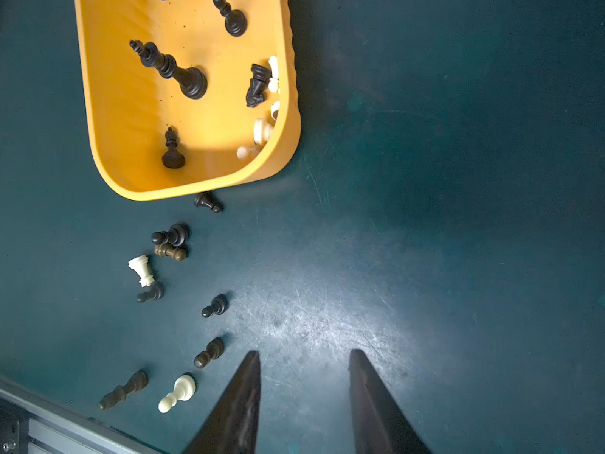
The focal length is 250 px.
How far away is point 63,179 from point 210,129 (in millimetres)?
215

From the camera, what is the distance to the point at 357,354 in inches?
3.65

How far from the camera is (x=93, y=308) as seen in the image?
0.29m

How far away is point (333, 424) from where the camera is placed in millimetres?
222

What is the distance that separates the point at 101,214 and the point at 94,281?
74 millimetres

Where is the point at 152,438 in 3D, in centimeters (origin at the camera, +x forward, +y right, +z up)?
(27.6, -16.4, -21.5)

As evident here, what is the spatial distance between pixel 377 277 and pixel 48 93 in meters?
0.43

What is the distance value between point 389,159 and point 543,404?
0.19 metres

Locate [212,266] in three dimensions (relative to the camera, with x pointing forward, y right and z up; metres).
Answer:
(0.250, -0.089, -0.036)

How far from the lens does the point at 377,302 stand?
0.687 ft

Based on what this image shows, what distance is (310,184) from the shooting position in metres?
0.22

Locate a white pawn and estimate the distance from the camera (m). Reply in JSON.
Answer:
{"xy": [179, 392], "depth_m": 0.247}

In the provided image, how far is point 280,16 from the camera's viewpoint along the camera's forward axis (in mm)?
150

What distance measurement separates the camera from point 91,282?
29.4 cm

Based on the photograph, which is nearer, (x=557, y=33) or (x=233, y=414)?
(x=233, y=414)

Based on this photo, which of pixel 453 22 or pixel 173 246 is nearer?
pixel 453 22

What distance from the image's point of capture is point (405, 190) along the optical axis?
0.661ft

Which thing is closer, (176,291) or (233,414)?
(233,414)
